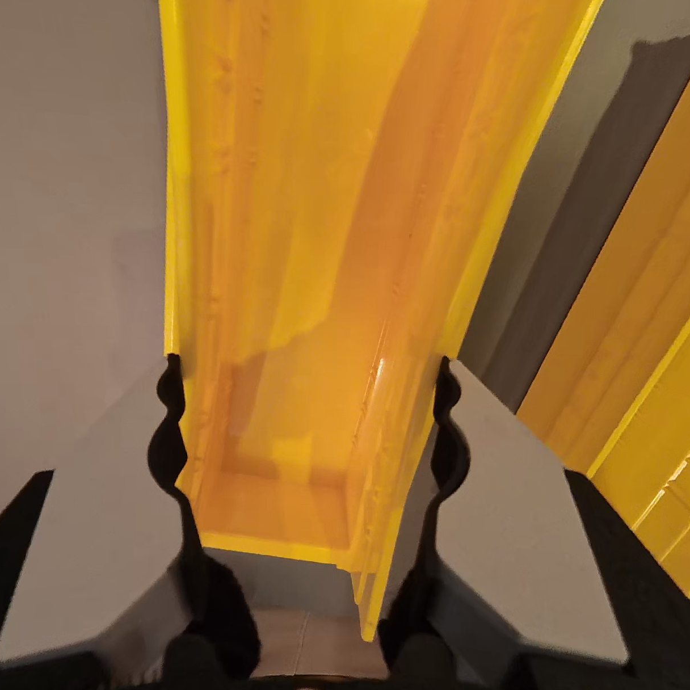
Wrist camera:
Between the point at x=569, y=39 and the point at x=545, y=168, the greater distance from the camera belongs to the point at x=545, y=168.
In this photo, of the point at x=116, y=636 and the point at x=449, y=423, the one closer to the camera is the point at x=116, y=636.
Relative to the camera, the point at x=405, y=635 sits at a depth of 39.3 cm.
